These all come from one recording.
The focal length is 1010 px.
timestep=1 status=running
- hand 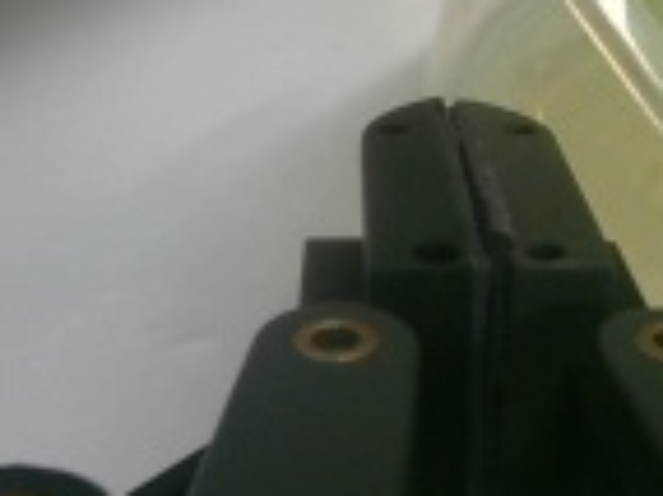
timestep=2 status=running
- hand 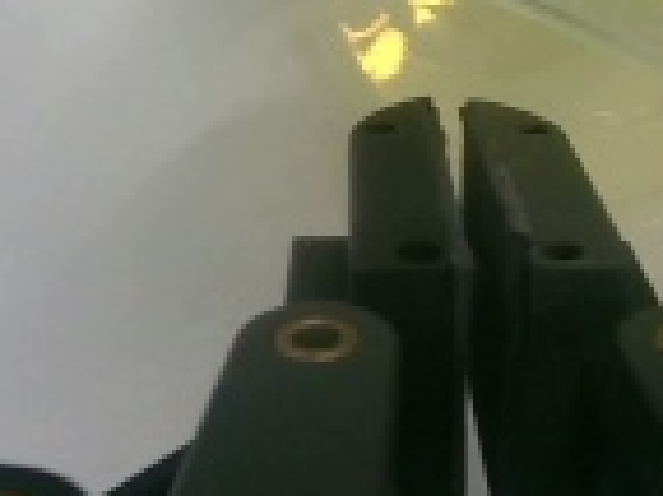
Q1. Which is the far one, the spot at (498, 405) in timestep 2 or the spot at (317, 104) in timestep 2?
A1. the spot at (317, 104) in timestep 2

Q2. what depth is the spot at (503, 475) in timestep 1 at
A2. 3.3 inches

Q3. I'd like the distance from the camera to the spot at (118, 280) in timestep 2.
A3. 4.7 inches

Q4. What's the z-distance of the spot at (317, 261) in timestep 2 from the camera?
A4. 3.7 inches

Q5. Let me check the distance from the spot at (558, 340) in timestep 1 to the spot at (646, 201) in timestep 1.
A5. 2.2 inches

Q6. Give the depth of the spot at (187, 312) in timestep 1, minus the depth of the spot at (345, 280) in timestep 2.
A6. 1.2 inches

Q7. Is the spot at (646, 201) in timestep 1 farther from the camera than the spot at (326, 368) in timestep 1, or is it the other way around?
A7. the spot at (646, 201) in timestep 1

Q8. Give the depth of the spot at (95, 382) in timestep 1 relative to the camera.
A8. 4.6 inches

